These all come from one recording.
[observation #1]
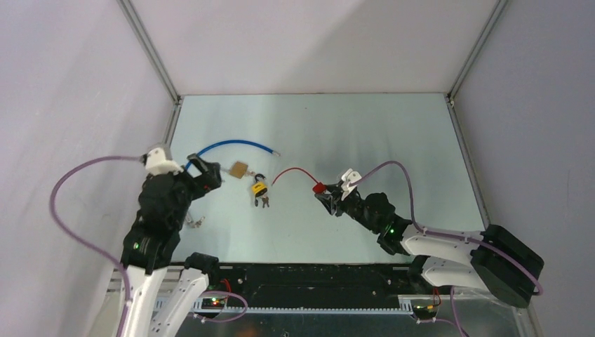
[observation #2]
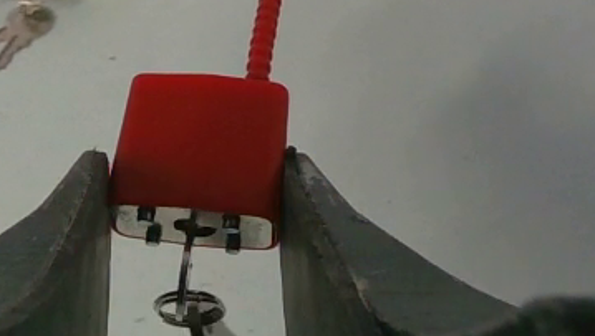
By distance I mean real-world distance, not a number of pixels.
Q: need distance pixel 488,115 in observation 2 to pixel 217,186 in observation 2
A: 22.7 centimeters.
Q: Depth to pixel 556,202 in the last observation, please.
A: 31.5 centimeters.
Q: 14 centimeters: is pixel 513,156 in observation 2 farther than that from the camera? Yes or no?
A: Yes.
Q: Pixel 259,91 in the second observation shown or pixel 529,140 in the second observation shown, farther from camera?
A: Pixel 529,140 in the second observation shown.
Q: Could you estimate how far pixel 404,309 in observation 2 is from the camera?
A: 7.5 centimeters.
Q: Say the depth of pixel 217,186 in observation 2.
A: 13.2 centimeters.
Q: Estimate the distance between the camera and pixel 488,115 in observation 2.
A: 33.3 centimeters.
